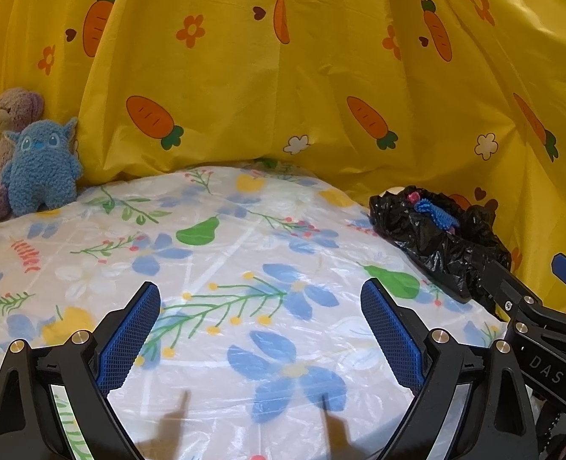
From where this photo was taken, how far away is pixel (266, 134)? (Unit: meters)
It's about 0.551 m away.

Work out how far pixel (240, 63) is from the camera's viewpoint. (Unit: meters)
Estimated at 0.441 m.

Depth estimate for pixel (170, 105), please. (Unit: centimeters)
About 50.4 cm from the camera.

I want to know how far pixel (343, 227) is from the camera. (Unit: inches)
17.6 in, roughly.

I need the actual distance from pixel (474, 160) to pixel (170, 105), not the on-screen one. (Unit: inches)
Just about 29.5 in.

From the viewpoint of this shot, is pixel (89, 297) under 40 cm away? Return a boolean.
True

